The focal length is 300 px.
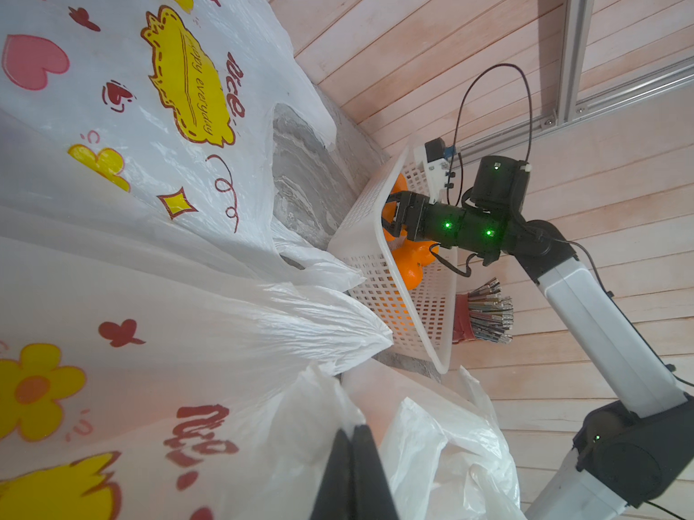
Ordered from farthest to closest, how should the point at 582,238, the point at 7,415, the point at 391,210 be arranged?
the point at 582,238 > the point at 391,210 > the point at 7,415

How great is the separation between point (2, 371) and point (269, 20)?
372 millimetres

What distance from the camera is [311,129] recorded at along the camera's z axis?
1.483 ft

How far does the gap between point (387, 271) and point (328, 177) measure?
193mm

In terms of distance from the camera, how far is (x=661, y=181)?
0.593 metres

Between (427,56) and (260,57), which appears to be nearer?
(260,57)

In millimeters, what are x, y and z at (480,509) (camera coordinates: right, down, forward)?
(137, 240, 300)

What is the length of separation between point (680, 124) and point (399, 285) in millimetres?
710

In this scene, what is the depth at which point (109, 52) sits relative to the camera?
0.681ft

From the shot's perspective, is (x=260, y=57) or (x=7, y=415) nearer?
(x=7, y=415)

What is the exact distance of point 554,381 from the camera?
651 mm

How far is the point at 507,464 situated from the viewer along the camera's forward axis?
334mm

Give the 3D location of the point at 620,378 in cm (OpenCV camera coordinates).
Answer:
(32.5, 13.1, 34.4)

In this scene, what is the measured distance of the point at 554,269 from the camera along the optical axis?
1.219ft

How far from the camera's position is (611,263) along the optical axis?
2.040 feet

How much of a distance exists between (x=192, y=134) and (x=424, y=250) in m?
0.434

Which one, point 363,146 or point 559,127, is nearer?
point 363,146

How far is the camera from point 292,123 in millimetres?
415

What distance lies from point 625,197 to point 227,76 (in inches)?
30.38

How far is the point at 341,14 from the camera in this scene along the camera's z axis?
0.435m

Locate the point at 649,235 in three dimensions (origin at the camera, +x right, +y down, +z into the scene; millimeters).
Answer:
(615, -47, 596)

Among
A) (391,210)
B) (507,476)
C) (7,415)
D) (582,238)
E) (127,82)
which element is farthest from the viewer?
(582,238)

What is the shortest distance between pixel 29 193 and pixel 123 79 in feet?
0.307
